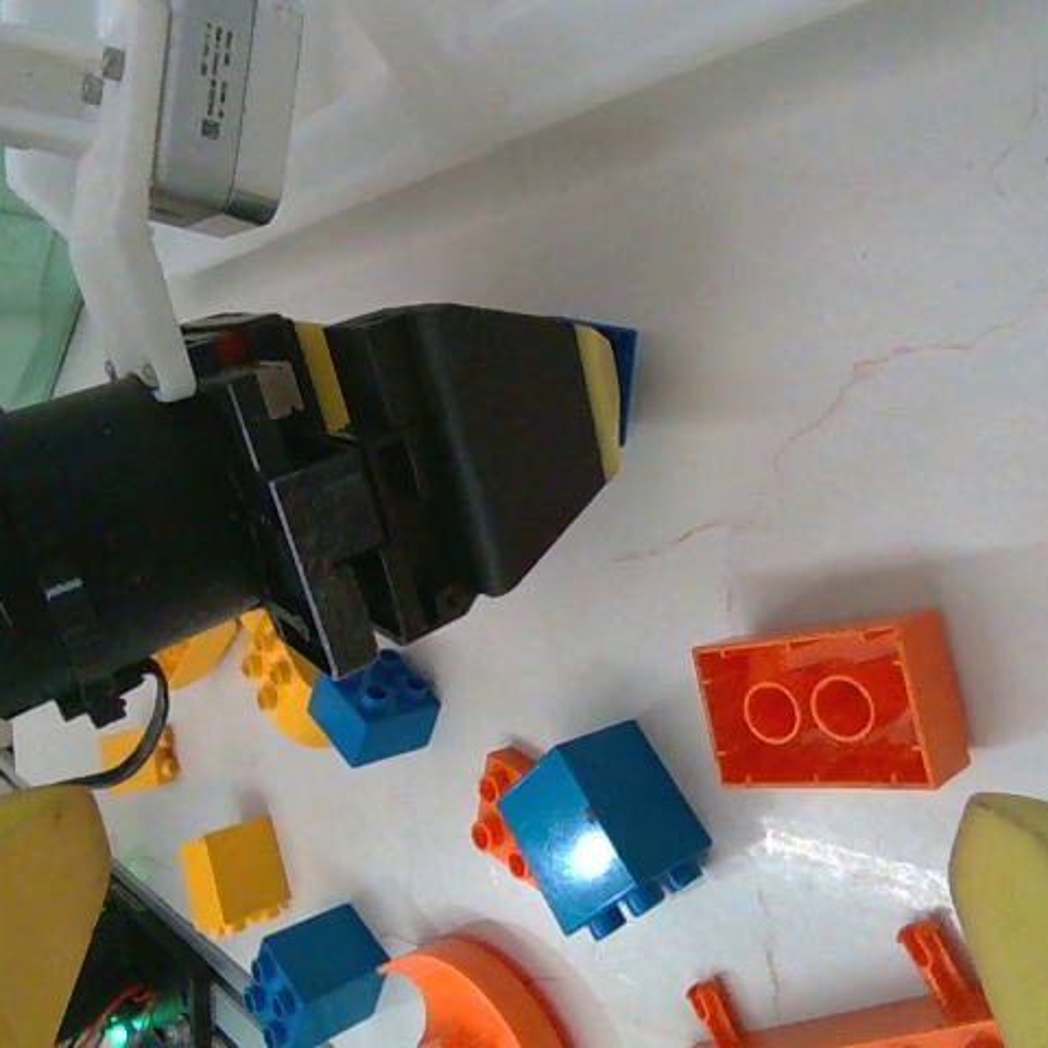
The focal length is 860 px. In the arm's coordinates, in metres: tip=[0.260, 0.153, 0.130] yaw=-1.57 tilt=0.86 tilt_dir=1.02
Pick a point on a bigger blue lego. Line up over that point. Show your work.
Bigger blue lego: at (605, 830)
Where the gripper would land: (891, 680)
Offset right in the image ≈ -0.062 m
Offset up in the image ≈ -0.045 m
Image right, in the arm's axes = (cos(yaw), sin(yaw)) = (cos(-1.57), sin(-1.57)) = (0.001, -1.000)
Image up, in the arm's axes = (-sin(yaw), cos(yaw)) = (1.000, 0.001)
Move = offset right × image right + offset up × image up = -0.062 × (0.001, -1.000) + (-0.045) × (1.000, 0.001) = (-0.045, 0.062) m
Target = tip + move = (0.260, 0.153) + (-0.045, 0.062) = (0.215, 0.215) m
Length of the move = √((-0.045)² + 0.062²) = 0.077 m
Lined up already (within 0.02 m)? 0.077 ≥ 0.02, so no
